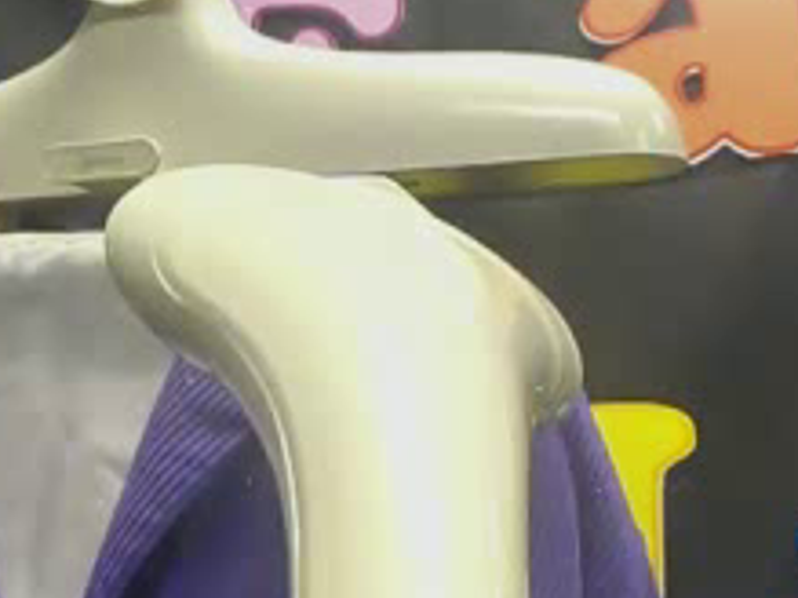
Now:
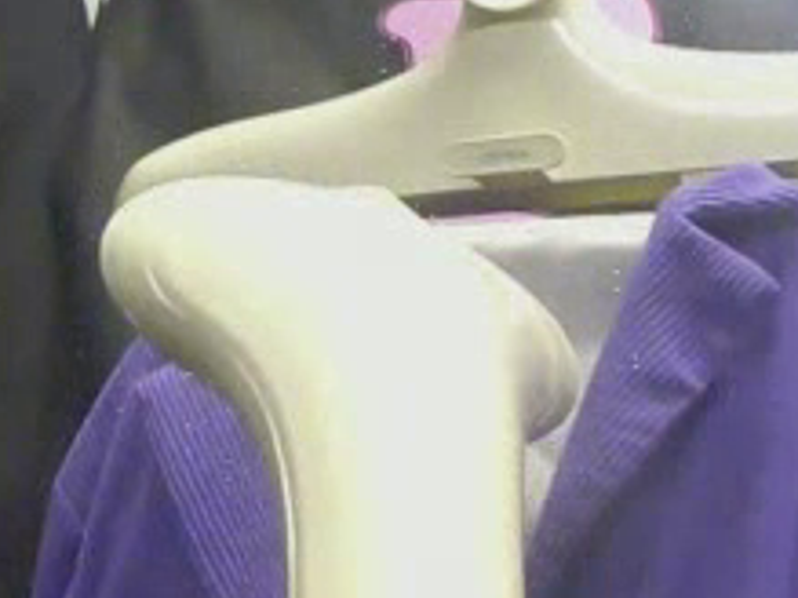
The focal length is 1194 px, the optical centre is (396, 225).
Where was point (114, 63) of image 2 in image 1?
out of view
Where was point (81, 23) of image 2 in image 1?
out of view
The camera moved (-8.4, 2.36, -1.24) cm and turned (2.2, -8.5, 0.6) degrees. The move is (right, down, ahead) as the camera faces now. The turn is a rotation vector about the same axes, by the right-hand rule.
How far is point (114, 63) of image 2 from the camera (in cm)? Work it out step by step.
Same point in image 1: out of view, so can't triangulate
Depth ≈ 132.6 cm
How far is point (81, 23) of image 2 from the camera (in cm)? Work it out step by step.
Same point in image 1: out of view, so can't triangulate
Depth ≈ 136.2 cm
